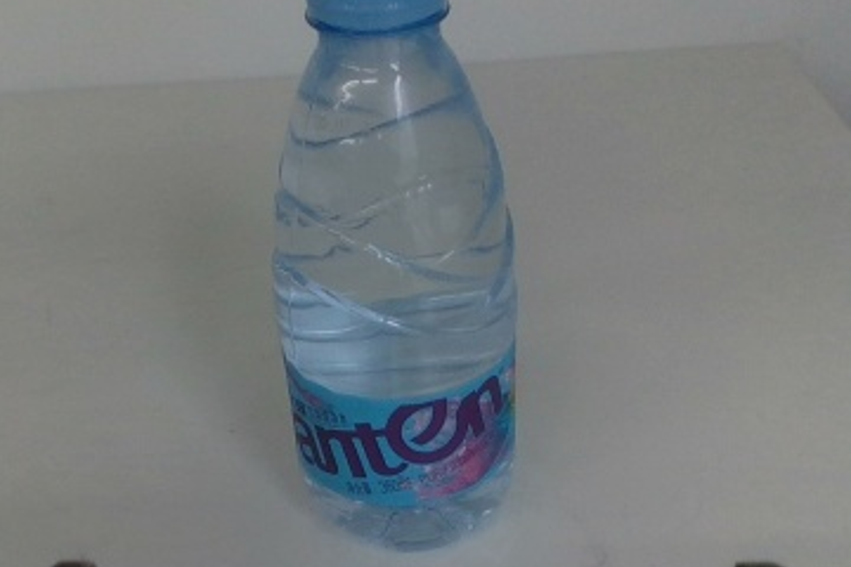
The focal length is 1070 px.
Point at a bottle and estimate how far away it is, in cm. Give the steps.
Location: (393, 223)
Opposite edges: (277, 238), (511, 238)
Apparent span = 511 - 277 = 234 px
Actual span ~ 6.0 cm
Distance = focal length * actual span / apparent span = 1070 * 6.0 / 234 = 27.4 cm
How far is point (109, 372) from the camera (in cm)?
40.5
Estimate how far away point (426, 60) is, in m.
0.239
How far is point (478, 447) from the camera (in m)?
0.295
